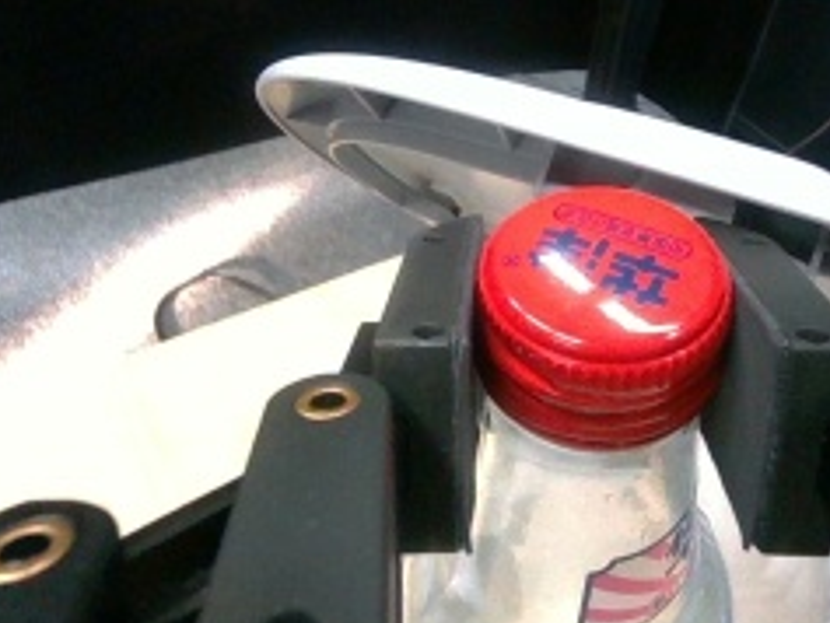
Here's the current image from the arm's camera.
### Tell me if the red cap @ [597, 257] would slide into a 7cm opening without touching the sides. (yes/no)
Yes.

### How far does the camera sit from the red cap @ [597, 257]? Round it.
I'd say 9cm.

